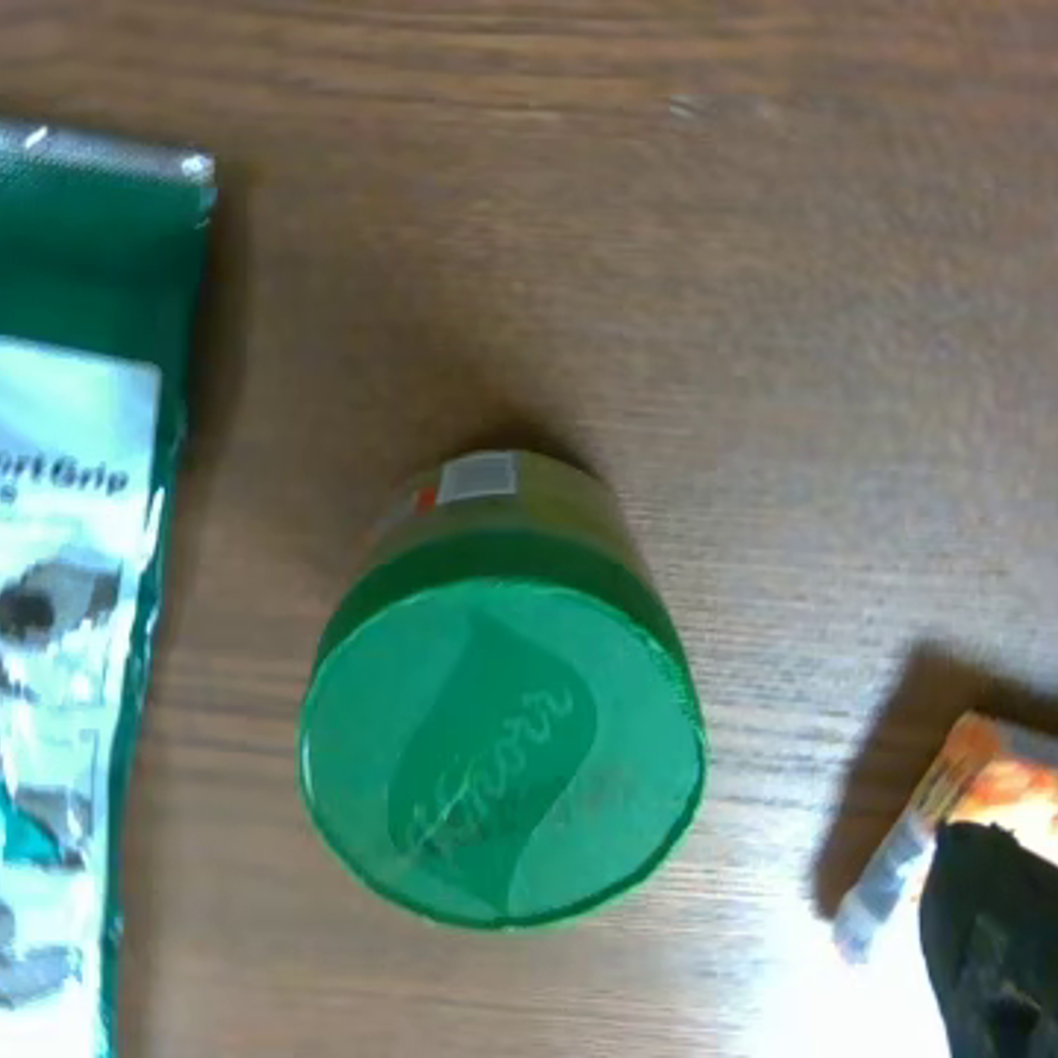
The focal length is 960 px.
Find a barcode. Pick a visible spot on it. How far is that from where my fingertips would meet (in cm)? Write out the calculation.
Where the fingertips would meet: pixel (424, 876), depth ≈ 9.5 cm
Barcode: pixel (483, 474), depth ≈ 19.6 cm
Forward = object depth − fingertip depth = 19.6 − 9.5 = 10.1 cm
Right of the fingertips ≈ 1.2 cm
Down from the fingertips ≈ -4.5 cm
Distance = √(forward² + right² + down²) = √(10.1² + 1.2² + (-4.5)²) = 11.1 cm
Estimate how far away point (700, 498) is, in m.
0.22
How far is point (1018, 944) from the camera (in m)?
0.08
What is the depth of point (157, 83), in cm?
20.2
